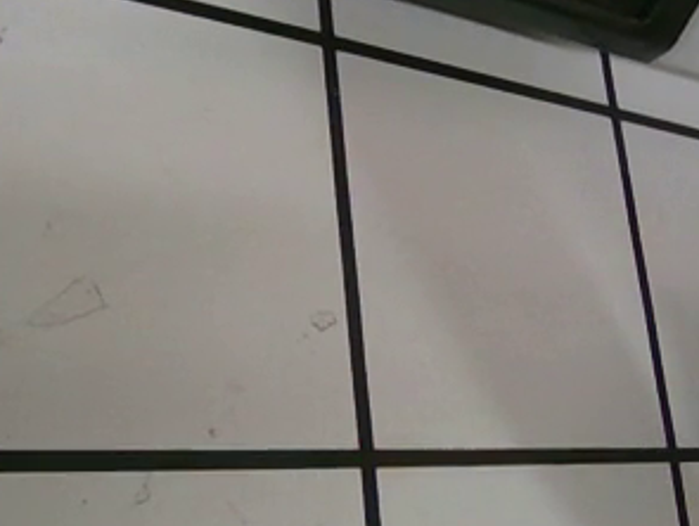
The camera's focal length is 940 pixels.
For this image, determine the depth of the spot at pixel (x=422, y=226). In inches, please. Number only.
9.0
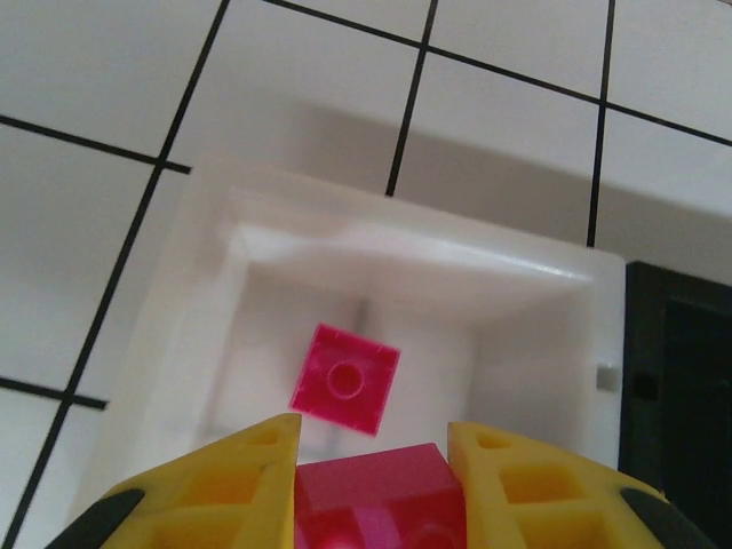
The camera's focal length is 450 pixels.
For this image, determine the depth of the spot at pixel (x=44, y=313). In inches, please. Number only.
6.8
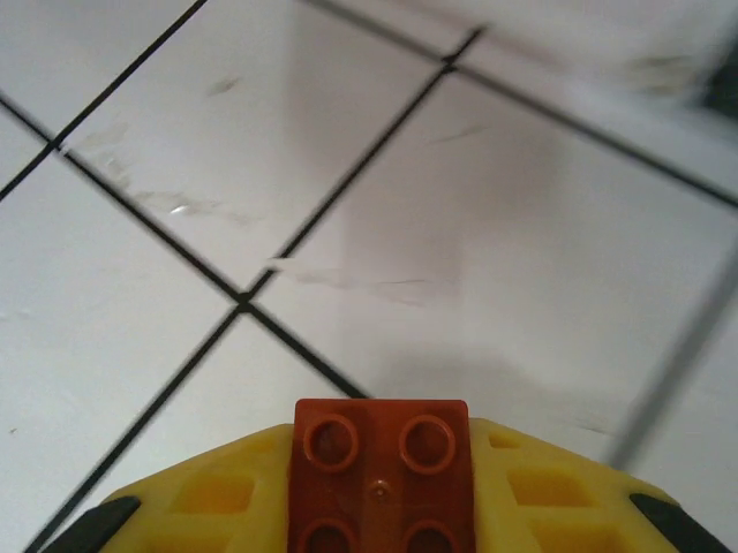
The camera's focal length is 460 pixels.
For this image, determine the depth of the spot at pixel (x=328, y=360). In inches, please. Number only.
4.8
